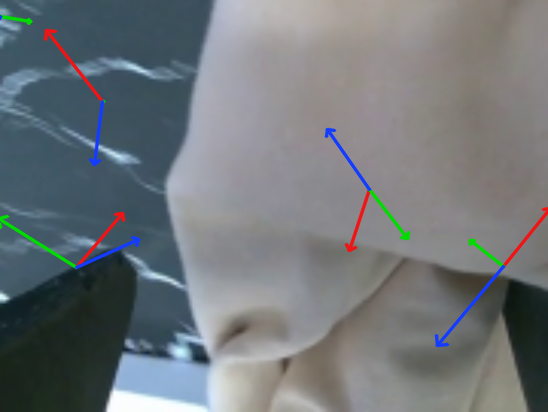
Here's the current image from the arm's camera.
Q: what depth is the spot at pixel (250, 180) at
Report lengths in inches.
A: 5.3 in.
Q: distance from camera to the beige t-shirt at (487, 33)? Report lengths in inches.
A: 4.0 in.
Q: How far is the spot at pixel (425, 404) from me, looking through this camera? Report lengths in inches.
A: 5.4 in.
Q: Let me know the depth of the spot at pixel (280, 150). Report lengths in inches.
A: 5.0 in.
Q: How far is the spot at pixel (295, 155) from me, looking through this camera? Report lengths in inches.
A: 5.0 in.
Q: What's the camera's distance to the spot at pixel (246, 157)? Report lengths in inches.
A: 5.2 in.
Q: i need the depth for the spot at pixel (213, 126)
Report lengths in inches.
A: 5.2 in.
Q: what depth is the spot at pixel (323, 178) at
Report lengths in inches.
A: 4.9 in.
